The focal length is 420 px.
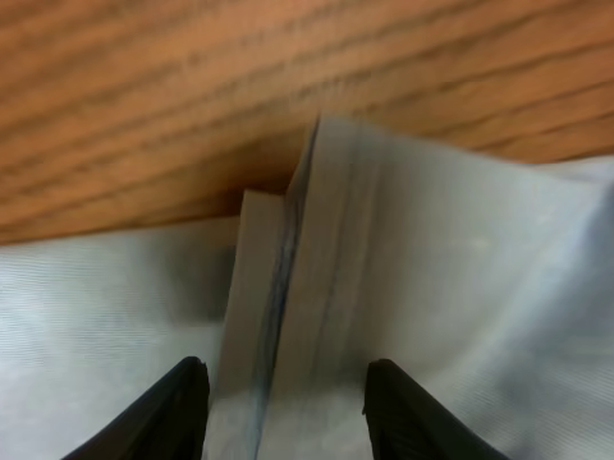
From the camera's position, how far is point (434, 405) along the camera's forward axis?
7.0 centimetres

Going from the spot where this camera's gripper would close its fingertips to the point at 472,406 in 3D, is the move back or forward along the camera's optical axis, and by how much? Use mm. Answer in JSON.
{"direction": "forward", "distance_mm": 22}

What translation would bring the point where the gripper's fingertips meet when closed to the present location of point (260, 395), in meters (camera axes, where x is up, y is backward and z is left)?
(-0.008, -0.010, 0.007)

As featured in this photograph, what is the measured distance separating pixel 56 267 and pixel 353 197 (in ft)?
0.280

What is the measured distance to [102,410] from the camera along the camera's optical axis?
0.398 ft

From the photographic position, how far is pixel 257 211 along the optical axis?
0.319 ft

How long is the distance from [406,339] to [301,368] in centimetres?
2.8

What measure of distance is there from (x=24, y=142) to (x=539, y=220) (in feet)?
0.453

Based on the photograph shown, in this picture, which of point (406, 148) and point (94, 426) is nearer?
point (406, 148)

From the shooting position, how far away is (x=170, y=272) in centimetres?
11.5

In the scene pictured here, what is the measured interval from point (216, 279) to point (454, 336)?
0.218 ft

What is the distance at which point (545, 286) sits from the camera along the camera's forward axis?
0.113 meters

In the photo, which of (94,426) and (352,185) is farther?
(94,426)

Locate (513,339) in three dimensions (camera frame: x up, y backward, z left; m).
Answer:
(-0.030, -0.115, -0.056)

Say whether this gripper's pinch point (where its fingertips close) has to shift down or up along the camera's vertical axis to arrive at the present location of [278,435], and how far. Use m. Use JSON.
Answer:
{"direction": "down", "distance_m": 0.020}

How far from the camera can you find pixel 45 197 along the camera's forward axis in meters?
0.111

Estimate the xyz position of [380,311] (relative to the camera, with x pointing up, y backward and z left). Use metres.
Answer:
(-0.020, -0.105, -0.018)

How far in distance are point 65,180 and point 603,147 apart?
0.145 metres

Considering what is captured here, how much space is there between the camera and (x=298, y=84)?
10.8cm

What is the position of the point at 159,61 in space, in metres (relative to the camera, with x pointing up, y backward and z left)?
(0.044, -0.106, 0.039)

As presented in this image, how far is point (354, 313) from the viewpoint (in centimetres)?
10.4

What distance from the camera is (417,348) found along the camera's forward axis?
0.111 meters

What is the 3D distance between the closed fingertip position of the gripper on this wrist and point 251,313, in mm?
17

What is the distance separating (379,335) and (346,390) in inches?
0.67
